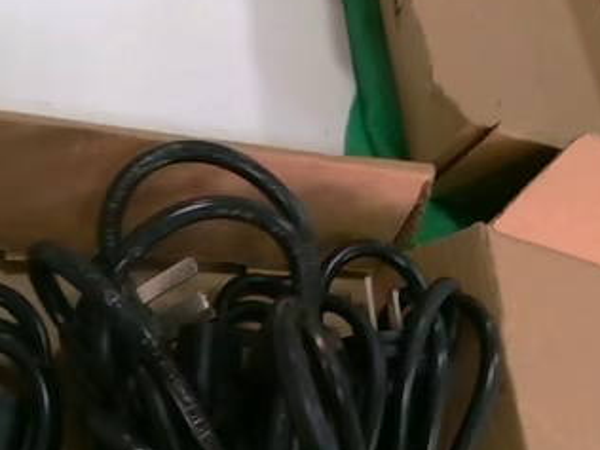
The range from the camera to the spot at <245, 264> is 28.3cm.
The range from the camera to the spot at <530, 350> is 27.9cm.
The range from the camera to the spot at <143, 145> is 22.4cm.
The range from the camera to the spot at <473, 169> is 31.7cm.
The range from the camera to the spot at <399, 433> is 23.1cm.
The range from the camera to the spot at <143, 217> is 24.3cm.
